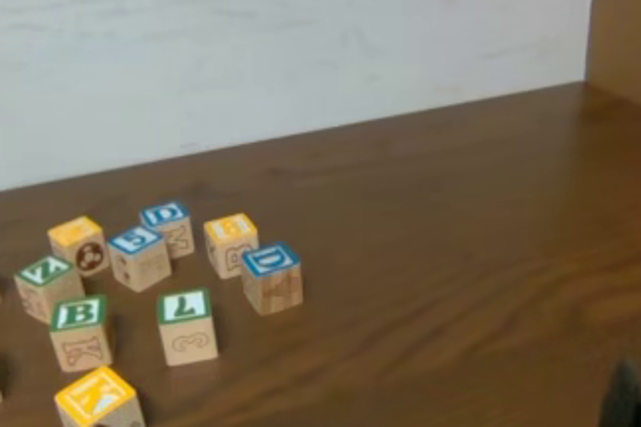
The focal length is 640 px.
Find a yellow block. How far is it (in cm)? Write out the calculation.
Position in the image: (101, 390)
Opposite edges: (68, 413), (119, 380)
Size in the image = sqrt((119 - 68)^2 + (413 - 380)^2) = 61 px
Real size: about 2.8 cm
Distance from the camera = focal length * real size / size in the image = 640 * 2.8 / 61 = 29.4 cm
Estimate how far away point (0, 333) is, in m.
0.408
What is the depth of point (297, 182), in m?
0.558
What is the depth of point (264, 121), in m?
0.641
